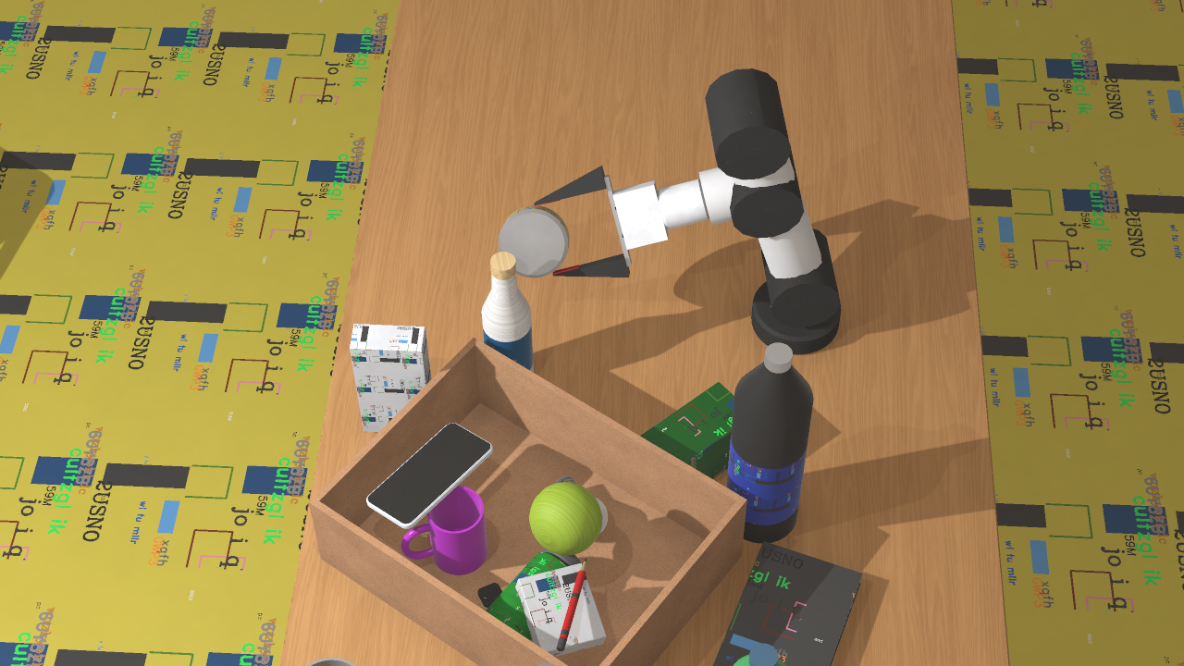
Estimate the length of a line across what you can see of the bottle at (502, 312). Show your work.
True size ≈ 5.8 cm
Edges: (482, 313), (530, 311)
Size in the image = √((530 - 482)² + (313 - 311)²) = 48 px
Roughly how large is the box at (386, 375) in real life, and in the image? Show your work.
True size ≈ 9.4 cm
Edges: (354, 379), (429, 370)
Size in the image = √((429 - 354)² + (379 - 370)²) = 76 px
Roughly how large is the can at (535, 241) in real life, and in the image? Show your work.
True size ≈ 8.5 cm
Edges: (513, 212), (556, 268)
Size in the image = √((556 - 513)² + (268 - 212)²) = 71 px
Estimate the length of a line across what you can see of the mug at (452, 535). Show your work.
True size ≈ 8.7 cm
Edges: (429, 512), (480, 565)
Size in the image = √((480 - 429)² + (565 - 512)²) = 74 px
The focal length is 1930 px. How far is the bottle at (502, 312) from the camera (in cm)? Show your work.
Distance = focal length × true size / size in the image = 1930 × 5.8 / 48 = 233.2 cm
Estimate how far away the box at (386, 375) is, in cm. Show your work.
Distance = focal length × true size / size in the image = 1930 × 9.4 / 76 = 238.7 cm
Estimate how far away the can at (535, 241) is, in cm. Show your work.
Distance = focal length × true size / size in the image = 1930 × 8.5 / 71 = 231.1 cm
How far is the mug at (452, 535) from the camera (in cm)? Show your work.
Distance = focal length × true size / size in the image = 1930 × 8.7 / 74 = 226.9 cm
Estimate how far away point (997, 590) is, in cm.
226.2
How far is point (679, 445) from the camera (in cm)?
229.9
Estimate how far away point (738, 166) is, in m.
2.212
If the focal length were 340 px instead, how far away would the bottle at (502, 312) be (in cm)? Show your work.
Distance = focal length × true size / size in the image = 340 × 5.8 / 48 = 41.1 cm
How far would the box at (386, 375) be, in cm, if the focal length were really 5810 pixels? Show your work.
Distance = focal length × true size / size in the image = 5810 × 9.4 / 76 = 718.6 cm
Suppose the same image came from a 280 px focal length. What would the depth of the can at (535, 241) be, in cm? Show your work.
Distance = focal length × true size / size in the image = 280 × 8.5 / 71 = 33.5 cm
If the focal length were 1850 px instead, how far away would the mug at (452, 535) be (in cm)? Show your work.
Distance = focal length × true size / size in the image = 1850 × 8.7 / 74 = 217.5 cm
